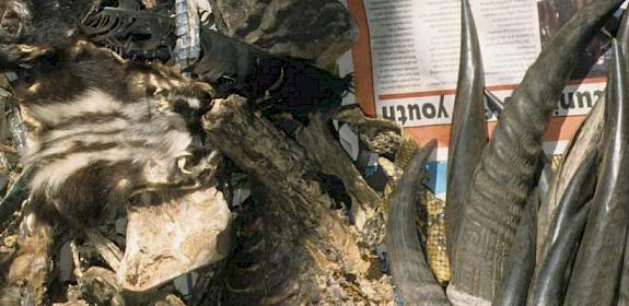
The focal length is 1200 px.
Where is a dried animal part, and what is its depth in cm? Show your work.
Position in the image: (117, 125)
Endpoints: (27, 166), (202, 87)
Size in the image = √((202 − 27)² + (166 − 87)²) = 192 px
Actual size ≈ 13.0 cm
Distance = focal length × actual size ÷ size in the image = 1200 × 13.0 ÷ 192 = 81.2 cm
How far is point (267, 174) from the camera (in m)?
0.824
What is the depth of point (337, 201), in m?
0.859
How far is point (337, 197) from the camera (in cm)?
86.4
